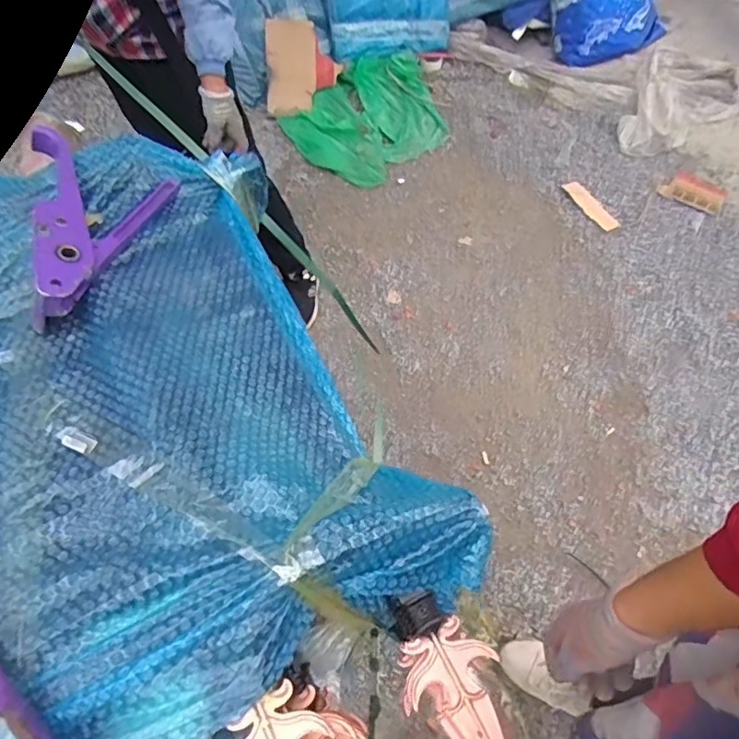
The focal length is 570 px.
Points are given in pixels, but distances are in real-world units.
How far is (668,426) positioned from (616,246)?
59.8 centimetres

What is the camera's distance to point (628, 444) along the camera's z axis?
1.399 meters

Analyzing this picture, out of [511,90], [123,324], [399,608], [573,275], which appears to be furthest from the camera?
[511,90]

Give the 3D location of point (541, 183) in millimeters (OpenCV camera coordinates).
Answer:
(556, -601, 1856)

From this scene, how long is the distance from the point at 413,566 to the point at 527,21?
209.8cm

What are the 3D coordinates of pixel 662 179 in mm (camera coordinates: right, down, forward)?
(979, -635, 1913)

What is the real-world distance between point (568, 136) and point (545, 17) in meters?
0.437

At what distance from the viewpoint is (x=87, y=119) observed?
2016 mm

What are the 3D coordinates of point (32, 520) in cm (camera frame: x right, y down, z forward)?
(-30.3, 13.6, 51.6)

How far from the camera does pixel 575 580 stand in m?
1.232

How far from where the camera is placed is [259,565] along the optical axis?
1.552 feet

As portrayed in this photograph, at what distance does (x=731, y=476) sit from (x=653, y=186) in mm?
1018

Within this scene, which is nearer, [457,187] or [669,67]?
[457,187]

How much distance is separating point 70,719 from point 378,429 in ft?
3.345

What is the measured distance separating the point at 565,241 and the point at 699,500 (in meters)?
0.826

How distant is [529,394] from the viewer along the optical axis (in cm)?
145.4

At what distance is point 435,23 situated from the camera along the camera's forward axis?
1982mm

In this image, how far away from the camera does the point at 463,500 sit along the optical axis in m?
0.563

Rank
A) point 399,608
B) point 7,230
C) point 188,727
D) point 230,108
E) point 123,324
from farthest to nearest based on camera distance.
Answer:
point 230,108 → point 7,230 → point 123,324 → point 399,608 → point 188,727

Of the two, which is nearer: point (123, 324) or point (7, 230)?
point (123, 324)

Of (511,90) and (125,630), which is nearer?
(125,630)

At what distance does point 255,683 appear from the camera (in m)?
0.435

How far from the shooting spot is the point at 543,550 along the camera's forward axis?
126.6 centimetres
